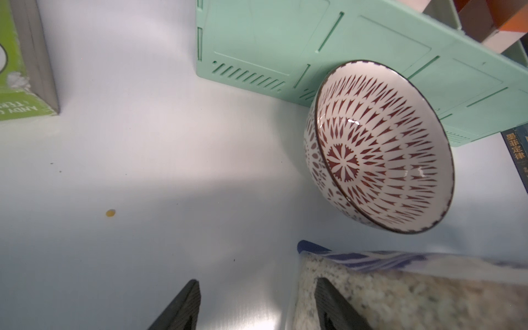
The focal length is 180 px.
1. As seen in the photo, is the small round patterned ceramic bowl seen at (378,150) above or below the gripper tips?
above
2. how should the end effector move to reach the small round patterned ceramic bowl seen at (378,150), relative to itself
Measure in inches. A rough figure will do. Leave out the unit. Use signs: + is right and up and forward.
4, 1, 4
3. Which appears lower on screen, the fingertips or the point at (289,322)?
the point at (289,322)
